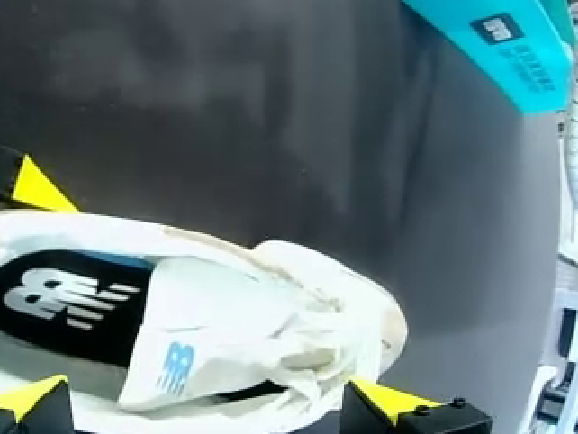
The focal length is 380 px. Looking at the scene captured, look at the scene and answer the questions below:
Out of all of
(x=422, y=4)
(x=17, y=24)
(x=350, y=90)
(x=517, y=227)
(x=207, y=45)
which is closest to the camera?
(x=17, y=24)

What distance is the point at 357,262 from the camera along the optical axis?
11.98 inches

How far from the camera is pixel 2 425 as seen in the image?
0.180 feet

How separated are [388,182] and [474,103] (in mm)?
223

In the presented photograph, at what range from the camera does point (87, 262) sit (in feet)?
0.469

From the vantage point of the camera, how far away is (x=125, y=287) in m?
0.158

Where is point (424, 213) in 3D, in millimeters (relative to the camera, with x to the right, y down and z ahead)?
(134, -5, 359)

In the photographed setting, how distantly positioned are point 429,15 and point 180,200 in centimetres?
35.2

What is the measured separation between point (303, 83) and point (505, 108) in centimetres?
40.5

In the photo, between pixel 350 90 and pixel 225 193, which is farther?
pixel 350 90

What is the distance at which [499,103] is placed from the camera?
1.601 feet

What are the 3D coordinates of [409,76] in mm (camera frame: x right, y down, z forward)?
(126, -140, 351)

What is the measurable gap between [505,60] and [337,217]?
13.97 inches

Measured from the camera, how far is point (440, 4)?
0.342 m

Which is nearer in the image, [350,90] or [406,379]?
[350,90]

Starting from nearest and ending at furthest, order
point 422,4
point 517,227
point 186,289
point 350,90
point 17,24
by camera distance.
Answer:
point 186,289 < point 17,24 < point 350,90 < point 422,4 < point 517,227

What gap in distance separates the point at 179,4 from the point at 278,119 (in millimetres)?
105

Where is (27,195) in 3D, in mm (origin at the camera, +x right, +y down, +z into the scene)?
(-108, -11, 132)

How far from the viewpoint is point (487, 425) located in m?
0.066

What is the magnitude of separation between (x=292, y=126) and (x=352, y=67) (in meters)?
0.090

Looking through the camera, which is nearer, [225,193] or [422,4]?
[225,193]

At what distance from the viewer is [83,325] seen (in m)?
0.151

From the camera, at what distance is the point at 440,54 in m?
0.391
